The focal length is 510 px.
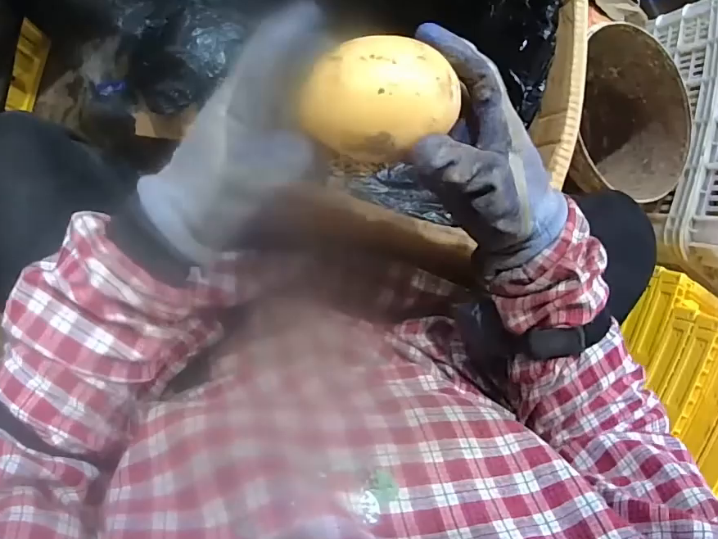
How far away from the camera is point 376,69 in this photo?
250 millimetres

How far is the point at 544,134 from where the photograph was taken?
0.48 meters

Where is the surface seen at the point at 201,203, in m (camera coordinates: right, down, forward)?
(-0.082, -0.034, 0.253)

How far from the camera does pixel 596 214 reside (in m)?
0.43

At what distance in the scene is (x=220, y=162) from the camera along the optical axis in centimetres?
25.2

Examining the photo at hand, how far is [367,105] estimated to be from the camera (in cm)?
25.5

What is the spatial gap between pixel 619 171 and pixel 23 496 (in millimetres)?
865

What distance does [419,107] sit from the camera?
0.27 meters

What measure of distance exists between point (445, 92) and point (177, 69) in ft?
0.73

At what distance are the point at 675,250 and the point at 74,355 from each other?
0.73 meters

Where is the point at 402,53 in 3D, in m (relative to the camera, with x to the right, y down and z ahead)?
(0.026, -0.115, 0.256)

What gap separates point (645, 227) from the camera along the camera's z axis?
44.5cm

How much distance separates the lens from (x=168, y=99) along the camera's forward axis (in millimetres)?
374

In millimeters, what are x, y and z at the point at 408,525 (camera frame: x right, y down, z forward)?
(25, 117, 208)

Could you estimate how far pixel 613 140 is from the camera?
788 mm
